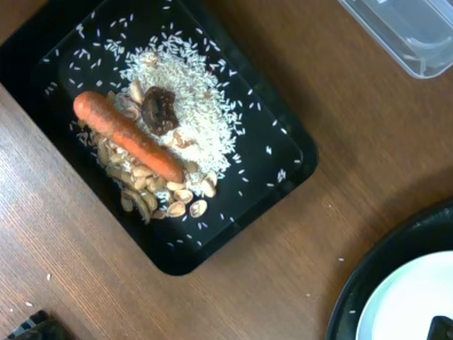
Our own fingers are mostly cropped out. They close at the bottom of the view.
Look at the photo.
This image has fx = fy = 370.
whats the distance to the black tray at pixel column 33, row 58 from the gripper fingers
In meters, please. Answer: 0.387
